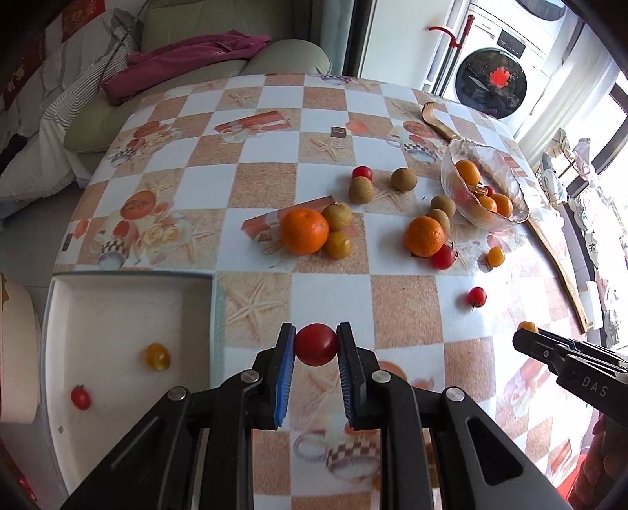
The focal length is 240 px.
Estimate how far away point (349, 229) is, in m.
0.219
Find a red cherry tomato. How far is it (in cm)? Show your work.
Location: (314, 342)
Edge pixels: (316, 323), (316, 366)
Apparent span = 366 - 323 = 43 px
Actual span ≈ 2.1 cm
Distance = focal length · actual span / apparent span = 240 · 2.1 / 43 = 11.7 cm
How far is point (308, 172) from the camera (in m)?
0.242
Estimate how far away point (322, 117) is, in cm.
28.7
